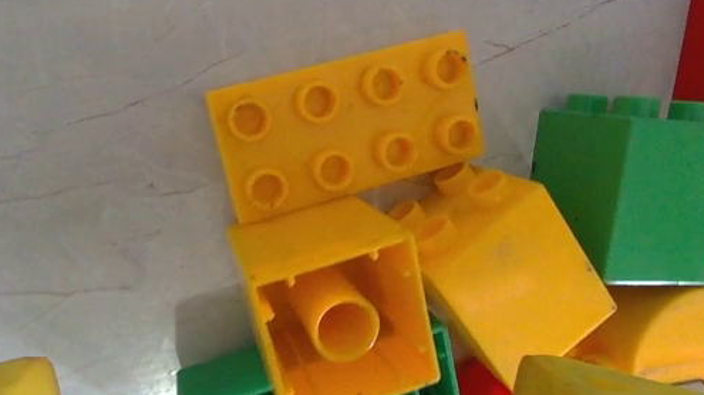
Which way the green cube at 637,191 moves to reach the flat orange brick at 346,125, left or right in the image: left.
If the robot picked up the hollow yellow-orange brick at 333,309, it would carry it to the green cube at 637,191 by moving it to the right in the frame.
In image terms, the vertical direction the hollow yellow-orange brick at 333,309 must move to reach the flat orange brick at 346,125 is up.
